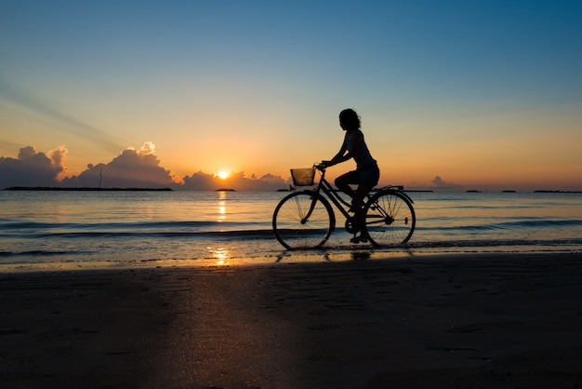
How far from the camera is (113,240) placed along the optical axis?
37.0 feet

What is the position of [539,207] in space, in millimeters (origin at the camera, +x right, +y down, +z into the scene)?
(21053, 1062, 33969)

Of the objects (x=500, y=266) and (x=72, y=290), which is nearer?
(x=72, y=290)

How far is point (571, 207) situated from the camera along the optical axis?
3338cm

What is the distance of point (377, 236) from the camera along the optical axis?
11.0 meters

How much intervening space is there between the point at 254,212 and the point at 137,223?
12.0 metres

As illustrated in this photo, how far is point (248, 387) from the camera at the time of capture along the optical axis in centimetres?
223

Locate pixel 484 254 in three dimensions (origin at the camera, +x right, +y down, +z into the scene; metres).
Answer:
(3.57, 1.10, 7.39)

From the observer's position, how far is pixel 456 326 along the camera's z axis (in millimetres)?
3250

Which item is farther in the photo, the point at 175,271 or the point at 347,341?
the point at 175,271

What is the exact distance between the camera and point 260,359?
261 cm

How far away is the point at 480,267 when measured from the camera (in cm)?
593

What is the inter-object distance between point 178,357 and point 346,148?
6.46 m

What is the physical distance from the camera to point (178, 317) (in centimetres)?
354

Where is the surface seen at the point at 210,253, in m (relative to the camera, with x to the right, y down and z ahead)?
(-1.74, 1.27, 8.66)

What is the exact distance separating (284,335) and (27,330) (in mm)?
2061

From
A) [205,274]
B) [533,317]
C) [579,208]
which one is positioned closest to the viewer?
[533,317]

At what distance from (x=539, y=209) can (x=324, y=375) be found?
3166cm

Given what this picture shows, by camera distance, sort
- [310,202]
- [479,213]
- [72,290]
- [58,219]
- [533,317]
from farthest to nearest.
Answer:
[479,213] → [58,219] → [310,202] → [72,290] → [533,317]

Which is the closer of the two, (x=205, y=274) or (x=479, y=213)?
(x=205, y=274)

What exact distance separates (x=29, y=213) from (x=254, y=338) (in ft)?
83.9

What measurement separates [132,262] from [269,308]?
167 inches

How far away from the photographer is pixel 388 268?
5.93 meters
